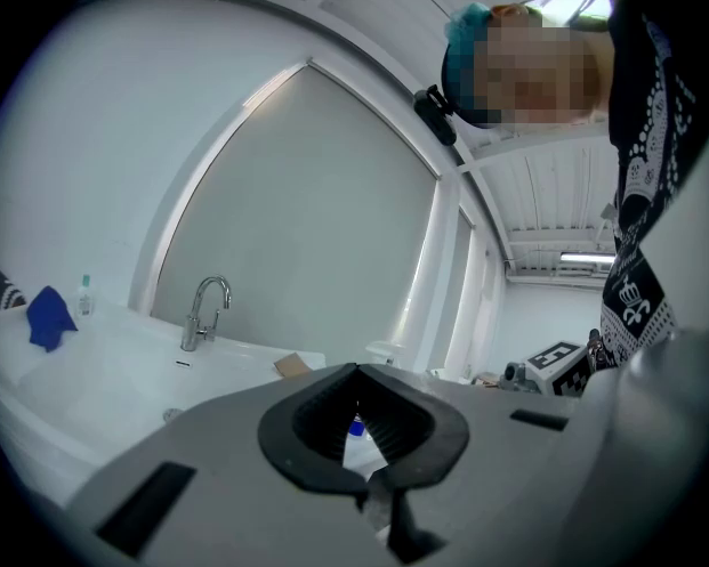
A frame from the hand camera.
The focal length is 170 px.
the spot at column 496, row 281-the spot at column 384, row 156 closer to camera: The spot at column 384, row 156
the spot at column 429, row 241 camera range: 58 inches
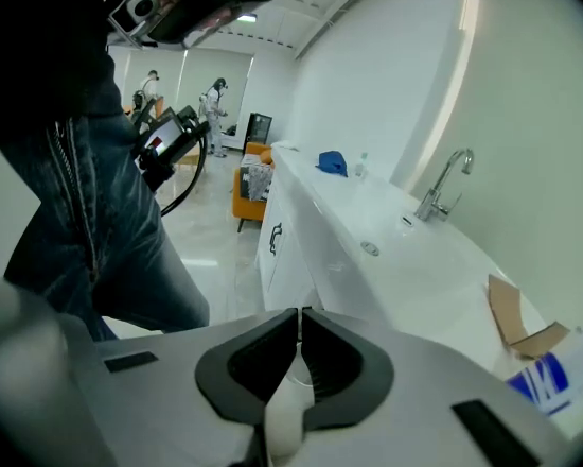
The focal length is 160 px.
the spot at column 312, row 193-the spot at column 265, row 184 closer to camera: The spot at column 312, row 193
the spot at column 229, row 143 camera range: 140 inches
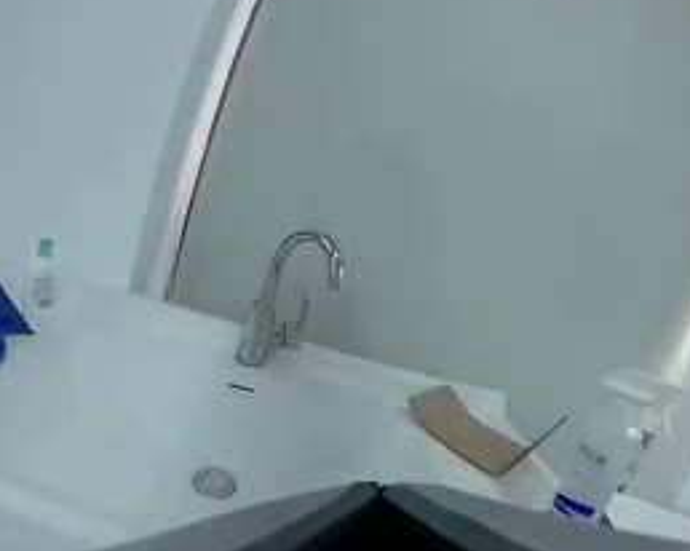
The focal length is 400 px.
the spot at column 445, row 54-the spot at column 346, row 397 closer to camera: The spot at column 346, row 397
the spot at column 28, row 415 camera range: 15 inches
